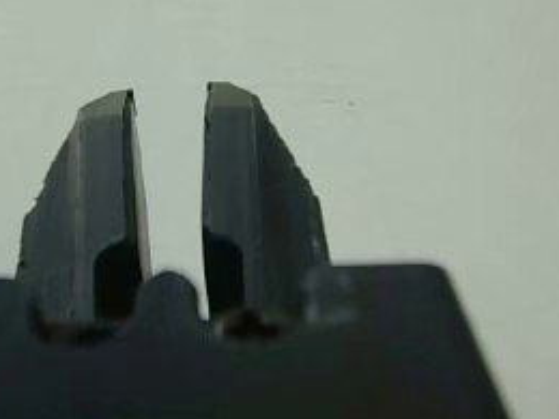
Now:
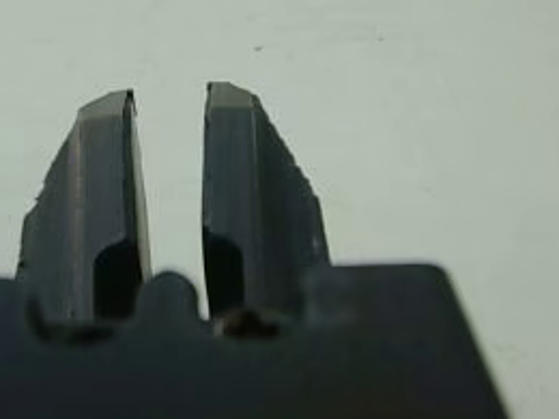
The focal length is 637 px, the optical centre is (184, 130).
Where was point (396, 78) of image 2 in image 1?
[360, 146]
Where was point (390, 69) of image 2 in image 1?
[355, 136]
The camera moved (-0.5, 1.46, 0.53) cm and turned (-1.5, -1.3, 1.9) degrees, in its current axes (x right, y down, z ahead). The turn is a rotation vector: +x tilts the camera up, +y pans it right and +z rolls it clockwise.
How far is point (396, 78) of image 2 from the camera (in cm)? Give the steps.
Same point in image 1: (360, 146)
Lens distortion: small
Corrected for the turn = (360, 146) rotated by (1.5, 1.3, -1.9) degrees = (376, 123)
Shift in y = 123 - 78 = 45 px
Pixels from centre = 123 - 130 = -7 px
Depth = (focal length * move down - pixels from centre * move ahead) / shift = (637 * 1.46 - (-7) * 0.53) / 45 = (930.02 - (-3.71)) / 45 = 933.73 / 45 = 20.7 cm
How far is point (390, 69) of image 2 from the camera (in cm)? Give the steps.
Same point in image 1: (355, 136)
Lens distortion: small
Corrected for the turn = (355, 136) rotated by (1.5, 1.3, -1.9) degrees = (370, 113)
Shift in y = 113 - 69 = 44 px
Pixels from centre = 113 - 130 = -17 px
Depth = (focal length * move down - pixels from centre * move ahead) / shift = (637 * 1.46 - (-17) * 0.53) / 44 = (930.02 - (-9.01)) / 44 = 939.03 / 44 = 21.3 cm
